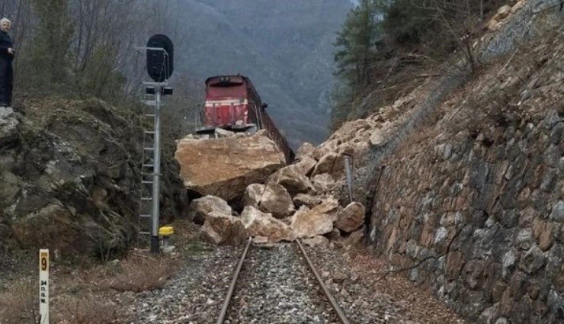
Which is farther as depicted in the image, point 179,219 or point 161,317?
point 179,219

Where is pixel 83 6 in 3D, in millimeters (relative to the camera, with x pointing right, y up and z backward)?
(-10424, 8163, -29625)

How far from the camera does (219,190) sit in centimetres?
2217

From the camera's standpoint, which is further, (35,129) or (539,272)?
(35,129)

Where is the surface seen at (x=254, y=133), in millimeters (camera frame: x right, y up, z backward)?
(-1244, 1332, -25953)

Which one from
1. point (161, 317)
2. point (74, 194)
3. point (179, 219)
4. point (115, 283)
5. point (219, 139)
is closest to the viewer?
point (161, 317)

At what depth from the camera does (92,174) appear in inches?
490

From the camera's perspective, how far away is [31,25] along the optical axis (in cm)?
2461

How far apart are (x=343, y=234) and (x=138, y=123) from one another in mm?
7997

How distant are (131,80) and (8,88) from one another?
72.2 ft

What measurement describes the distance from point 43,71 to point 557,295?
1945 cm

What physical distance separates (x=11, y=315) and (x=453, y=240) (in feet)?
20.3

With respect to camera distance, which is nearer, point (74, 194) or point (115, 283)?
point (115, 283)

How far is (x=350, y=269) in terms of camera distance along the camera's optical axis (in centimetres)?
1162

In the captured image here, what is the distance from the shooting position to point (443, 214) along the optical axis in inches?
364

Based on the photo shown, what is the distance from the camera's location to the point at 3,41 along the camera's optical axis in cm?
1126

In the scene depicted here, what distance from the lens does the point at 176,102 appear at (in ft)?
115

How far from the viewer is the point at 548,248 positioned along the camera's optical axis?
5.86 metres

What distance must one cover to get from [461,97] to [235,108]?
1655cm

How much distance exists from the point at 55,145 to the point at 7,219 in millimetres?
2198

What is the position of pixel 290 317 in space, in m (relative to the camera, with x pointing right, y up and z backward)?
(0.11, -2.11, -7.64)

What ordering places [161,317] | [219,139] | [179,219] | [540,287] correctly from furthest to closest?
[219,139] → [179,219] → [161,317] → [540,287]

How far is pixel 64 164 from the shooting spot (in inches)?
458
